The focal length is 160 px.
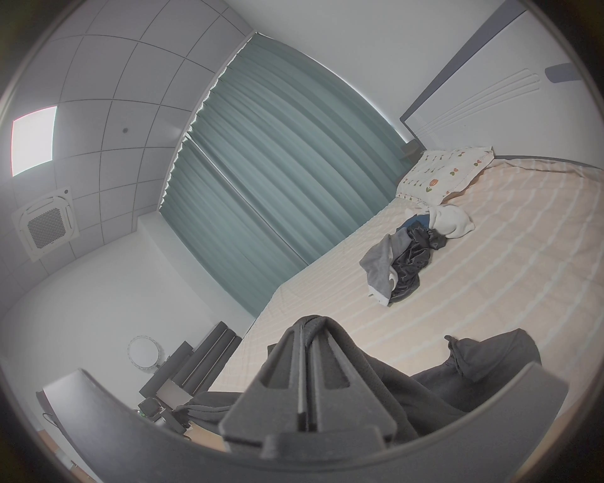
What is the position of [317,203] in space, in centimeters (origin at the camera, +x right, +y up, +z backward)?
(17.1, 41.0, -173.9)

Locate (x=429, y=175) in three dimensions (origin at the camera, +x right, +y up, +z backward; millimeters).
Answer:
(704, 361, -719)

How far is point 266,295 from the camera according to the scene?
2.51 m

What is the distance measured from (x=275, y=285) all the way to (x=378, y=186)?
1887 millimetres

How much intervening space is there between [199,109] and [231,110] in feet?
1.97

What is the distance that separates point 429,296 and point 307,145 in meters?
1.65

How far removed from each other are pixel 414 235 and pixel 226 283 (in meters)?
2.88

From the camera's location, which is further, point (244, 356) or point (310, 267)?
point (310, 267)

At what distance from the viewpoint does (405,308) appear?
1.334 feet

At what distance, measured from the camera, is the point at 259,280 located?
7.949 feet

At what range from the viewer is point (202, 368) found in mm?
1696

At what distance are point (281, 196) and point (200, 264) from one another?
2057 mm

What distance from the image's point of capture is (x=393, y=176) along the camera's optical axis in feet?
4.68

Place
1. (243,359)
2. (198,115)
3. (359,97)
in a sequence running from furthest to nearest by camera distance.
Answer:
(198,115) > (359,97) > (243,359)

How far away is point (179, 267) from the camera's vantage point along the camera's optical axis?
7.740 feet

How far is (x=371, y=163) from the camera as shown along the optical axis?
1.44 meters

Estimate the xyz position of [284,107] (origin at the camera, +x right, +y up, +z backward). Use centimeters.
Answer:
(-18.2, 141.3, -142.1)

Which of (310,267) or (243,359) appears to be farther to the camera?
(310,267)

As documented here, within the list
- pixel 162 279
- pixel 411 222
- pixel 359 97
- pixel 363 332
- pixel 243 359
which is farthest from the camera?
pixel 162 279

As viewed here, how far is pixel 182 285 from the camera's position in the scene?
91.68 inches

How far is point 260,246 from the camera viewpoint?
7.072 ft

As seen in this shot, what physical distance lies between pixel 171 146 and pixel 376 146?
106.82 inches
